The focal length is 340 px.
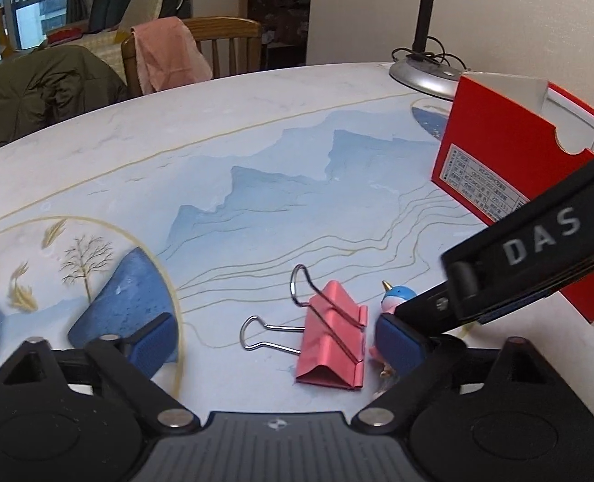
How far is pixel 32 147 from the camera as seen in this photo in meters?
0.318

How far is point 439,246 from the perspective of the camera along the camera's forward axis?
0.247 meters

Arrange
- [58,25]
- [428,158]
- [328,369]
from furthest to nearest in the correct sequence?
[58,25] > [428,158] > [328,369]

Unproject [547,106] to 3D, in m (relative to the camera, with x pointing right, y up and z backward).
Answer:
(0.374, 0.194, -0.376)

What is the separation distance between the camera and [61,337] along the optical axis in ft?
0.537

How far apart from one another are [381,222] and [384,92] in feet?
1.073

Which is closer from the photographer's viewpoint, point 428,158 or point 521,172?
point 521,172

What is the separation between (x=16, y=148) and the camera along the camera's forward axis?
318 mm

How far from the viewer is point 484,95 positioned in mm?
227

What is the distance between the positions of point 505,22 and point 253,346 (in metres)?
0.827

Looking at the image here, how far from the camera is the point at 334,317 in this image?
0.549 ft

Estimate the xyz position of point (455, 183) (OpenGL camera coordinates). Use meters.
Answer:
(0.146, 0.052, -0.288)

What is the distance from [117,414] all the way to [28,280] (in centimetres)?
20.4

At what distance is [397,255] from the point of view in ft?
0.779

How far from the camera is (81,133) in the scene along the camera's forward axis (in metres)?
0.342

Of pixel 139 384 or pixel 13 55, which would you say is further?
pixel 13 55

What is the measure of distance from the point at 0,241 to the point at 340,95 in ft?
1.488

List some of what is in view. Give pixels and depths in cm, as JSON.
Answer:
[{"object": "table", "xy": [257, 151], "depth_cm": 32.5}, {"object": "pink clip", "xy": [333, 342], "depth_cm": 15.8}]
